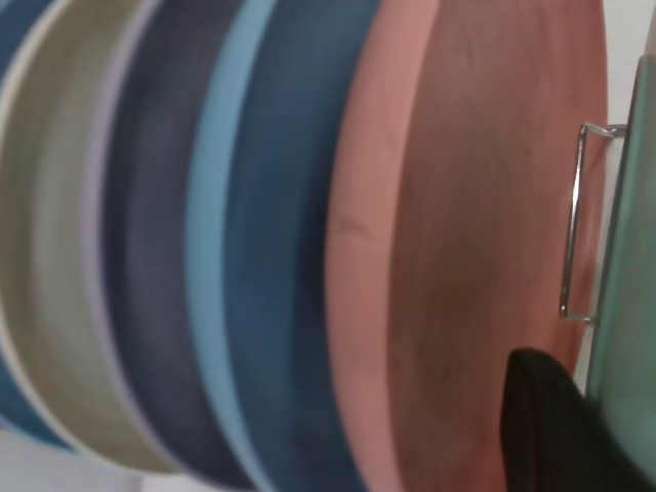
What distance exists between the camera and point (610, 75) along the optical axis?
284 mm

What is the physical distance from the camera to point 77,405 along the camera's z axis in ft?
0.691

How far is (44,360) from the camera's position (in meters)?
0.205

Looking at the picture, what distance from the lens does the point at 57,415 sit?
20.0 centimetres

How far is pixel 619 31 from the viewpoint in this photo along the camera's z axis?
0.282 metres

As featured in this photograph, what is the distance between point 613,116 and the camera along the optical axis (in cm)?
28.2
